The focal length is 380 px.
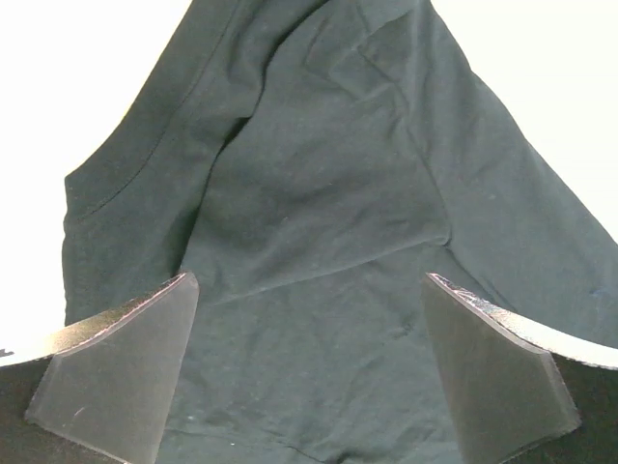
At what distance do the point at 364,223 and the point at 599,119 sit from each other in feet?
0.87

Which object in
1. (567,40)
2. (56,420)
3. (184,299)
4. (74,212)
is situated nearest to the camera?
(56,420)

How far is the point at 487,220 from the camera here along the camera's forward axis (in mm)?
343

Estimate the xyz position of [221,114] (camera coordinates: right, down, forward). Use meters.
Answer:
(-0.050, -0.069, 0.217)

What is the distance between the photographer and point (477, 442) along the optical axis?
101 millimetres

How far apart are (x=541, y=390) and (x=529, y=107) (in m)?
0.33

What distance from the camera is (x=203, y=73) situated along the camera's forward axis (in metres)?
0.20

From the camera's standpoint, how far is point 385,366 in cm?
34.3

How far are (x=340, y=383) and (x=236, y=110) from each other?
0.774 ft

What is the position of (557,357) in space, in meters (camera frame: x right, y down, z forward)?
(0.046, 0.023, 0.071)

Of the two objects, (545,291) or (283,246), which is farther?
(545,291)

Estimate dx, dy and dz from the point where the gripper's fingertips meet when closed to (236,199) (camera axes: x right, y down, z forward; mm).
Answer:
(-47, -41, 105)

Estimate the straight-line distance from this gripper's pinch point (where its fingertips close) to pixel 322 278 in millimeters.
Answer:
147

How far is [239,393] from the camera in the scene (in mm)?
295

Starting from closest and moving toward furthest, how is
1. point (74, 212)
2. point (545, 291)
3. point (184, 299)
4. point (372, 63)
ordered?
point (184, 299) → point (74, 212) → point (372, 63) → point (545, 291)

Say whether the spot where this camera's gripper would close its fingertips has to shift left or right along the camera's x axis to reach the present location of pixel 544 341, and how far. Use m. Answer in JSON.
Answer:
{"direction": "right", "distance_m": 0.053}

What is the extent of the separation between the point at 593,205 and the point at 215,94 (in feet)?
1.28

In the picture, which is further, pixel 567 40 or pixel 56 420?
pixel 567 40

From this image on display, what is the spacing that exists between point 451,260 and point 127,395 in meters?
0.30

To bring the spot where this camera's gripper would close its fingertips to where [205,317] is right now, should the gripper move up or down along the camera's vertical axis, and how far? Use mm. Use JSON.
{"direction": "down", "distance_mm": 40}

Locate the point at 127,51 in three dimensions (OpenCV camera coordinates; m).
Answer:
(-0.094, -0.096, 0.198)

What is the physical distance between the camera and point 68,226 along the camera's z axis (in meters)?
0.21

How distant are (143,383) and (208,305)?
0.537 ft

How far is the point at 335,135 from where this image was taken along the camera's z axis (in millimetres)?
270

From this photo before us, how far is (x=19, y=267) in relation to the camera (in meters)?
0.21

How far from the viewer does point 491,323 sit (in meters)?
0.10

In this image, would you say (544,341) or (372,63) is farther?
(372,63)
